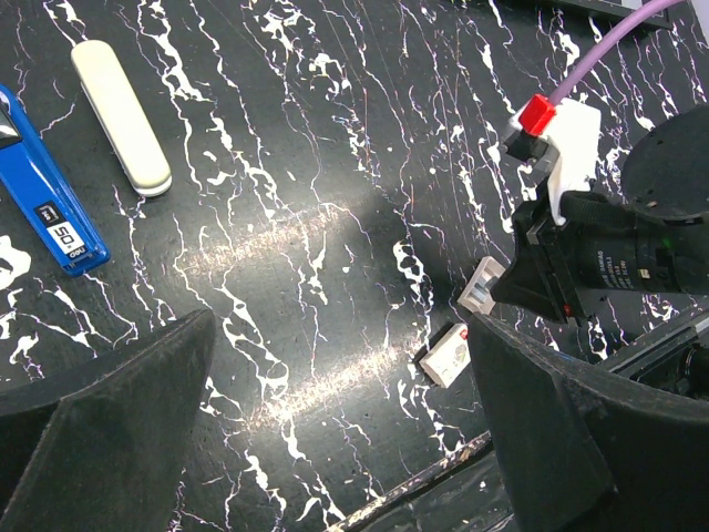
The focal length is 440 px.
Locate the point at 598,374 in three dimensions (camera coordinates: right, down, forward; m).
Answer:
(0.053, 0.022, 0.091)

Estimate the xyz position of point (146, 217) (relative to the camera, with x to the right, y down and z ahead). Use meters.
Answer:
(-0.157, -0.041, 0.339)

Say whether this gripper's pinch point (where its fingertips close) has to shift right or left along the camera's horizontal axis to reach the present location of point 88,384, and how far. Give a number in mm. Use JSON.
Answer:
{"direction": "left", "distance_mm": 49}

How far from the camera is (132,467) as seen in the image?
0.095 meters

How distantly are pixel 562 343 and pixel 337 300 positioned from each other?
0.841 feet

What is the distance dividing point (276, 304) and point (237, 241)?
0.202ft

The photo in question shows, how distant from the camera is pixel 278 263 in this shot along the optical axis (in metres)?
0.370

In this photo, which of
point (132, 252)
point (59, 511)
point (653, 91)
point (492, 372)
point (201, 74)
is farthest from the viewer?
point (653, 91)

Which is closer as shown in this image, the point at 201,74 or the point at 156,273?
the point at 156,273

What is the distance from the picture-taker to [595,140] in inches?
10.93

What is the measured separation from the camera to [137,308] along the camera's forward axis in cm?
33.0

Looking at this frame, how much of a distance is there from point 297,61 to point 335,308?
228 millimetres

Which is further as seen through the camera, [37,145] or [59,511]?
[37,145]

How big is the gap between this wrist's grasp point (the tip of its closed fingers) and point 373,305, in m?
0.247

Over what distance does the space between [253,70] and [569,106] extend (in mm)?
260

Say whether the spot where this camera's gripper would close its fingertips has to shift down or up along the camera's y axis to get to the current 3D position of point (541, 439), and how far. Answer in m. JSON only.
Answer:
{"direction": "down", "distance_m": 0.019}

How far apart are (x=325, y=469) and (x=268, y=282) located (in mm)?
164

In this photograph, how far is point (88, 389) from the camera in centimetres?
8.2

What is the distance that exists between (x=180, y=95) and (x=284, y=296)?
0.188m

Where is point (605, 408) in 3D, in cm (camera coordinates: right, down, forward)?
(4.2, 2.3, 7.0)

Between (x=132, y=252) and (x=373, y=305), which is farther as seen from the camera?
(x=373, y=305)

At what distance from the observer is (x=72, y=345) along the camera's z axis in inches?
12.31

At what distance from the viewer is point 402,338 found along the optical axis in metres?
0.400

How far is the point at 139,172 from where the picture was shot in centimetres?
30.6

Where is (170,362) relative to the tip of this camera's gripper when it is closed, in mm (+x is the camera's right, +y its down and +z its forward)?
(-45, 6, -35)

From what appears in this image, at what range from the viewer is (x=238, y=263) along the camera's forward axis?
0.359 meters

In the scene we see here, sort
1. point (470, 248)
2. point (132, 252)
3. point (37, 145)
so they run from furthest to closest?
point (470, 248) → point (132, 252) → point (37, 145)
